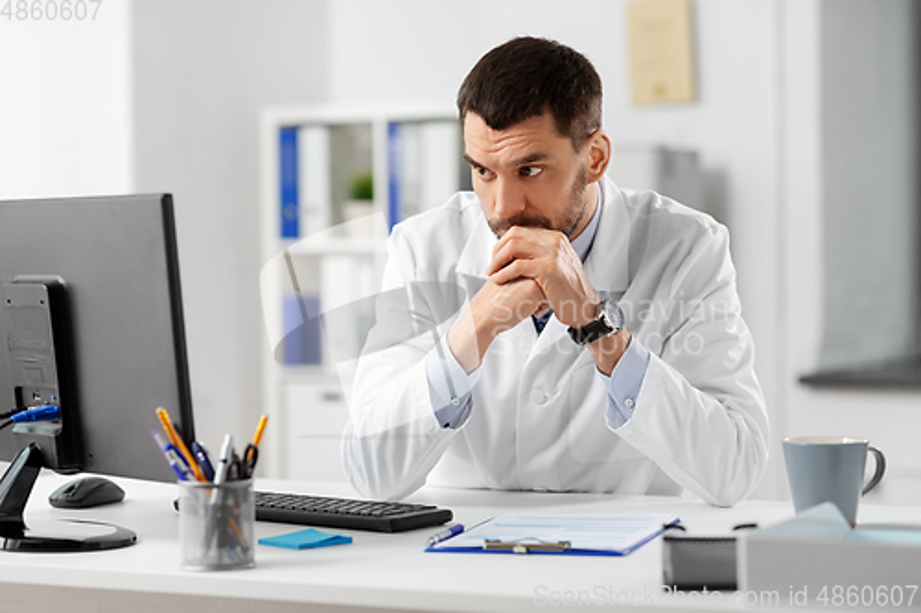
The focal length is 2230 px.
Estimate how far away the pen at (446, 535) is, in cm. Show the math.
Edges: (427, 543), (464, 526)
Physical size across the line of sight ≈ 5.1 cm
Size in pixels = √((464 − 427)² + (543 − 526)²) = 41 px
Distance = focal length × physical size ÷ size in pixels = 2230 × 5.1 ÷ 41 = 277.4 cm
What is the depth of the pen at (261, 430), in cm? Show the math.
Edges: (265, 414), (255, 445)
Physical size across the line of sight ≈ 4.0 cm
Size in pixels = √((265 − 255)² + (445 − 414)²) = 33 px
Distance = focal length × physical size ÷ size in pixels = 2230 × 4.0 ÷ 33 = 270.3 cm
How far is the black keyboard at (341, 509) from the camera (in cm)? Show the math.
Edges: (254, 505), (450, 521)
Physical size across the line of sight ≈ 25.6 cm
Size in pixels = √((450 − 254)² + (521 − 505)²) = 197 px
Distance = focal length × physical size ÷ size in pixels = 2230 × 25.6 ÷ 197 = 289.8 cm
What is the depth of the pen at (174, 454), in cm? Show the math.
Edges: (158, 432), (188, 481)
Physical size across the line of sight ≈ 6.9 cm
Size in pixels = √((188 − 158)² + (481 − 432)²) = 57 px
Distance = focal length × physical size ÷ size in pixels = 2230 × 6.9 ÷ 57 = 269.9 cm
